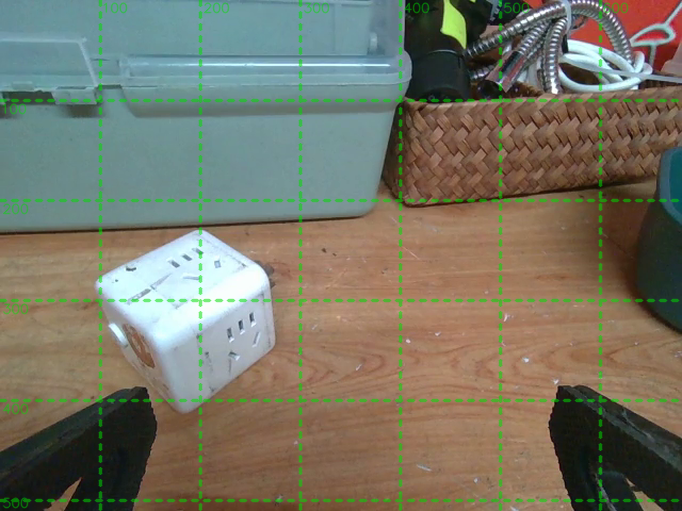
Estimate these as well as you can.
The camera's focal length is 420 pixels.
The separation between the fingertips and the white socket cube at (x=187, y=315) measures 0.10m.
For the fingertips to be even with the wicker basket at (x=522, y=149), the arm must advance 0.26m.
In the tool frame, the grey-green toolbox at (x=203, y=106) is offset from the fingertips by 0.09m left, 0.05m up and 0.18m forward.
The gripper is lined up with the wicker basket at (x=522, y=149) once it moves 0.13m right and 0.01m up.
